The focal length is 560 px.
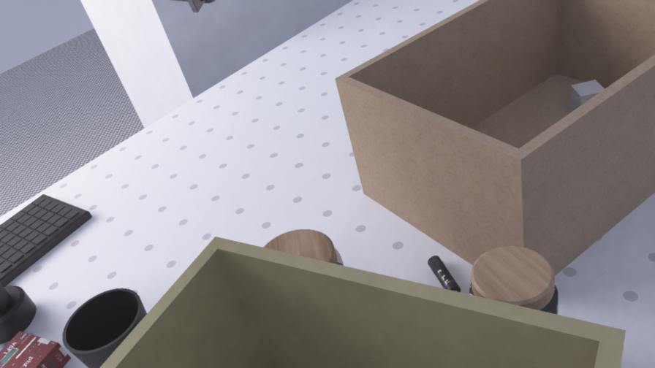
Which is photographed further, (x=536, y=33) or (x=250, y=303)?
(x=536, y=33)

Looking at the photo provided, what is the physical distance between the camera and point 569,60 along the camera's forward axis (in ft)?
2.703

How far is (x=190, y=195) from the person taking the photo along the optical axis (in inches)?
32.73

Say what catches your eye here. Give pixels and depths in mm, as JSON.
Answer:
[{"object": "battery", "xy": [443, 274], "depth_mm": 580}]

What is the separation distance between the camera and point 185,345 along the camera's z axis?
1.415ft

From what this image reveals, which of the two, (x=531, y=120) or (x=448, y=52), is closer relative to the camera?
(x=448, y=52)

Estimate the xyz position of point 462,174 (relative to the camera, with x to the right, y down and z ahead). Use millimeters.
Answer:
(126, -9, 527)

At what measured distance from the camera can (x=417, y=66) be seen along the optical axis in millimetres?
688

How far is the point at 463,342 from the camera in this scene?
37.1cm

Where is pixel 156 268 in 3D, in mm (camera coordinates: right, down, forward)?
(-218, 107, 717)

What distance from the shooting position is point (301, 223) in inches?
28.38

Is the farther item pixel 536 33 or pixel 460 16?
pixel 536 33

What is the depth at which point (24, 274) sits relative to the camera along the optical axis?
77.1 centimetres

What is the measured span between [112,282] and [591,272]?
1.825 feet

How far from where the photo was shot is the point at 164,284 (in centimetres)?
68.9

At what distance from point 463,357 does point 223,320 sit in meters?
0.197

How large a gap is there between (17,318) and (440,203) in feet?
1.675

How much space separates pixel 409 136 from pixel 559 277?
0.204m
